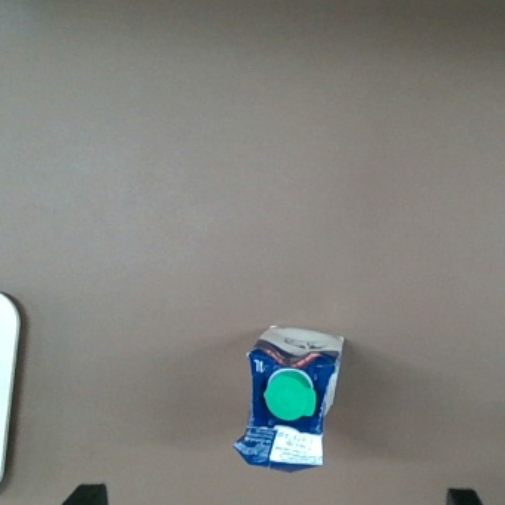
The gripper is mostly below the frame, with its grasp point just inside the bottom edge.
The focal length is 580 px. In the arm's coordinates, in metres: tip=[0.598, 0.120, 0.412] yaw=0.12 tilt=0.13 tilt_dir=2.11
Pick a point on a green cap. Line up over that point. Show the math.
Green cap: pixel (289, 394)
Going straight down, the gripper lands at: (320, 382)
Gap right in the image ≈ -0.020 m
Gap up in the image ≈ -0.008 m
Image right, in the arm's axes = (cos(yaw), sin(yaw)) = (cos(0.12), sin(0.12)) = (0.993, 0.120)
Image up, in the arm's axes = (-sin(yaw), cos(yaw)) = (-0.120, 0.993)
Move = gap right * image right + gap up * image up = -0.020 * (0.993, 0.120) + (-0.008) * (-0.120, 0.993) = (-0.019, -0.010) m
Target = tip + move = (0.598, 0.120) + (-0.019, -0.010) = (0.579, 0.110) m
Distance to move = sqrt((-0.019)^2 + (-0.010)^2) = 0.021 m
Lined up already (within 0.02 m)? 0.021 >= 0.02, so no
